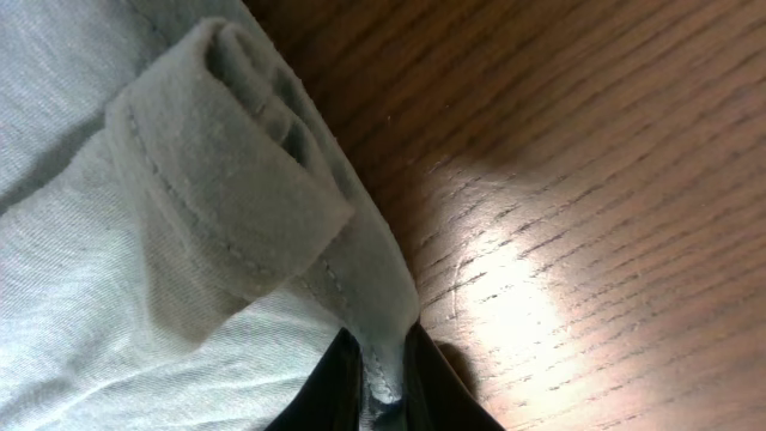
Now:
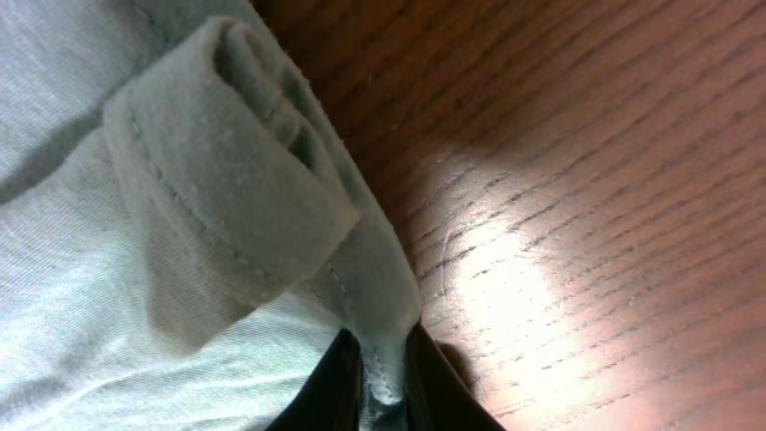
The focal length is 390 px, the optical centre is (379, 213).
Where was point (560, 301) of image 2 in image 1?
[567, 324]
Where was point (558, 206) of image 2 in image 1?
[565, 236]
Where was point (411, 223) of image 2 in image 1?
[423, 251]
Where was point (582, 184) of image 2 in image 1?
[588, 216]
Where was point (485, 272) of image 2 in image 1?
[495, 296]
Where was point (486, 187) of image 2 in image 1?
[497, 218]
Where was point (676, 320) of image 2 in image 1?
[681, 344]
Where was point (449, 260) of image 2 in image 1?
[460, 285]
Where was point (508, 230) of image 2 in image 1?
[517, 257]
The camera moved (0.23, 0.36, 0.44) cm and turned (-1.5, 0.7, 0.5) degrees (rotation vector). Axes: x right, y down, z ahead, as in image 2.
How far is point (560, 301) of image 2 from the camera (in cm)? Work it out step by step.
Same point in image 1: (567, 324)
Lens distortion: small
Without the rotation = (567, 324) rotated by (1.5, -0.7, -0.5) degrees = (561, 311)
Disparity in y = 311 − 301 = 10 px
Pixels from centre = 311 − 213 = 98 px
Depth = (focal length × move down − pixels from centre × move ahead) ÷ disparity = (390 × 0.36 − 98 × 0.44) ÷ 10 = (140.4 − 43.12) ÷ 10 = 97.28 ÷ 10 = 9.7 cm
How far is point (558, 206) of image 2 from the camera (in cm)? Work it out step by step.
Same point in image 1: (565, 236)
Lens distortion: small
Without the rotation = (565, 236) rotated by (1.5, -0.7, -0.5) degrees = (559, 224)
Disparity in y = 224 − 206 = 18 px
Pixels from centre = 224 − 213 = 11 px
Depth = (focal length × move down − pixels from centre × move ahead) ÷ disparity = (390 × 0.36 − 11 × 0.44) ÷ 18 = (140.4 − 4.84) ÷ 18 = 135.56 ÷ 18 = 7.5 cm
